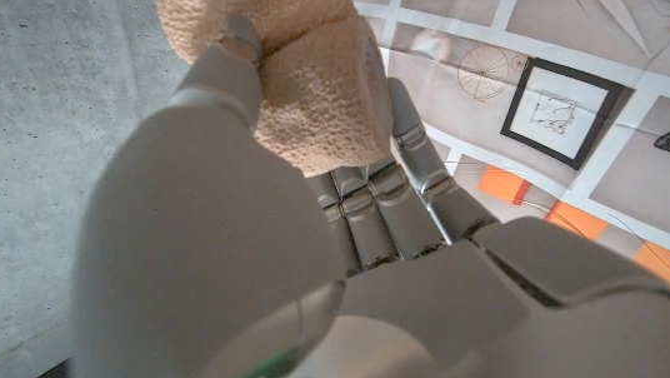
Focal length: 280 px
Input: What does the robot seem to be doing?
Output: Holding a tan, bumpy object
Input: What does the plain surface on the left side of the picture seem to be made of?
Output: It looks like grey concrete with small pits in it.
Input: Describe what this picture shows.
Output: A grey robotic hand with jointed fingers holds a tan, rough-textured object, with a plain grey surface on the left and a creased printed sheet on the right.
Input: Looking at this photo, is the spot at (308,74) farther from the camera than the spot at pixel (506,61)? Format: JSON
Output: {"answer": false}
